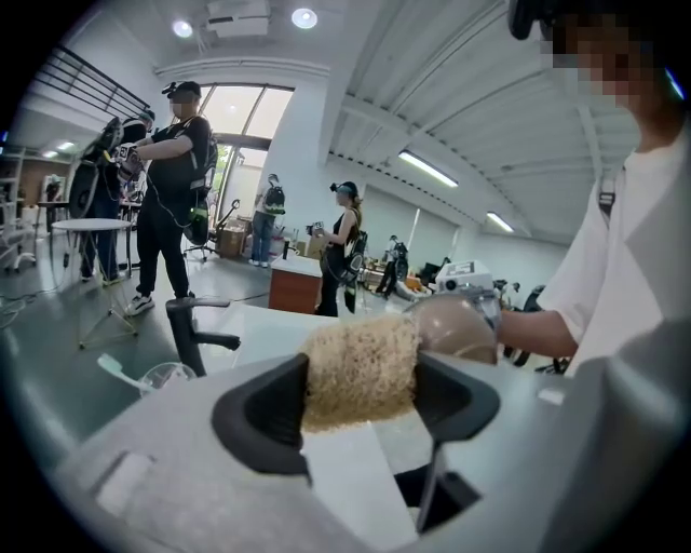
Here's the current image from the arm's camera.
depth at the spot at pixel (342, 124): 2.14 meters
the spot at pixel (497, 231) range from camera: 3.96 meters
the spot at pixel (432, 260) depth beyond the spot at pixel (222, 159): 1.81 meters
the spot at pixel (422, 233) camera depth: 4.45 meters
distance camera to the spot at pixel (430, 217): 4.37 meters
